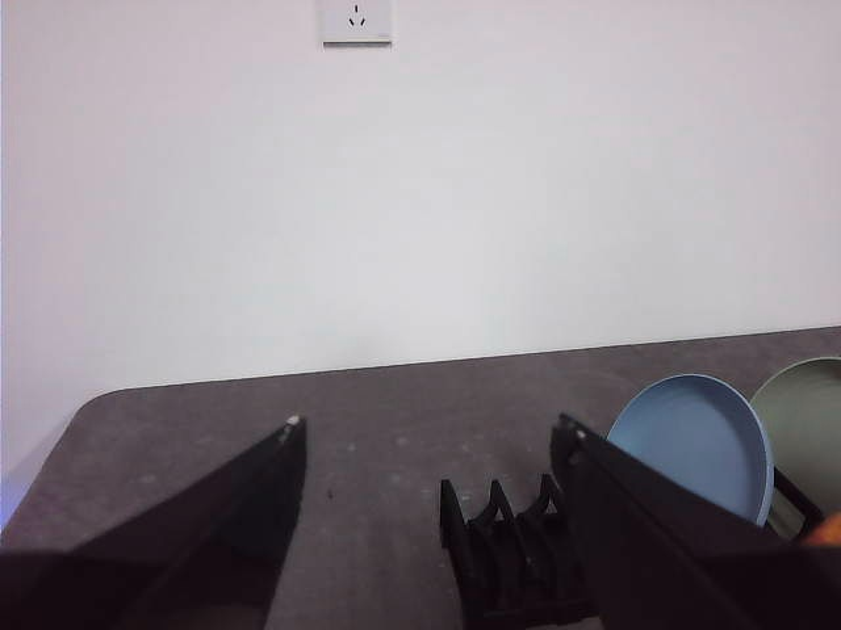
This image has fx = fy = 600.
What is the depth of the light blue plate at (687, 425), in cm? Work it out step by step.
Physical size ≈ 15.3 cm
Opposite edges: (639, 394), (772, 477)
Apparent size = √((772 - 639)² + (477 - 394)²) = 157 px
Distance = focal length × physical size / apparent size = 600 × 15.3 / 157 = 58.5 cm
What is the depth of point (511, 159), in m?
0.845
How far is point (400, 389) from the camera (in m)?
0.879
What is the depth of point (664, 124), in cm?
86.5
